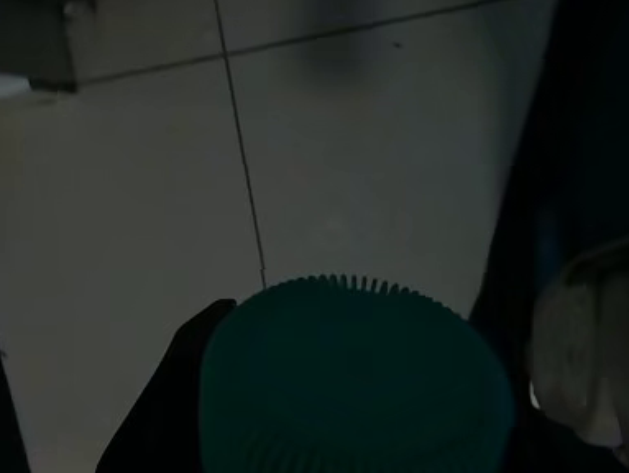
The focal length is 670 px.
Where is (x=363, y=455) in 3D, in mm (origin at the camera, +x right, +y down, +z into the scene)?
(5, 21, 64)

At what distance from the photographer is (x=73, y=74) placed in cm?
64.4

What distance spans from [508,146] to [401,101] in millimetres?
107

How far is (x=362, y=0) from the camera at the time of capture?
0.611 m

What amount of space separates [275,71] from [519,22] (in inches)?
8.84

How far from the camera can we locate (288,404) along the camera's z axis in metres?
0.067

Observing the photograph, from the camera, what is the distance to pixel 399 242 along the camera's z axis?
65.5cm

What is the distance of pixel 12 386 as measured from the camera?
73.3 cm

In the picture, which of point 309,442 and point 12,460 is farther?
point 12,460

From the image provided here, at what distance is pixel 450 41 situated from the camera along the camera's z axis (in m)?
0.613

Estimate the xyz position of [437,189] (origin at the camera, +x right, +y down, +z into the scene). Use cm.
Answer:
(11.7, -4.5, 64.1)

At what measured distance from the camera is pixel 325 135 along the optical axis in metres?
0.641

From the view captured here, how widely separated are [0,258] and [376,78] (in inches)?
17.24

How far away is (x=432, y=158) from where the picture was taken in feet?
2.085

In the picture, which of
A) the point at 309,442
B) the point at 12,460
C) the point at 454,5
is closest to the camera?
the point at 309,442

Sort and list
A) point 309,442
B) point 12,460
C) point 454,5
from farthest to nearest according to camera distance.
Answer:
point 12,460, point 454,5, point 309,442

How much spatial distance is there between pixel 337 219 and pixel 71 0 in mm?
329

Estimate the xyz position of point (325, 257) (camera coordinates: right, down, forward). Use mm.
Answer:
(12, 20, 666)

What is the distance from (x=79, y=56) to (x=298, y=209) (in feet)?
0.864

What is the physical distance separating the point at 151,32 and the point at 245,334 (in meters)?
0.614

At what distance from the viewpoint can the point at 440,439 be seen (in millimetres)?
67

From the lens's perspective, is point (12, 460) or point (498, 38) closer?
point (498, 38)
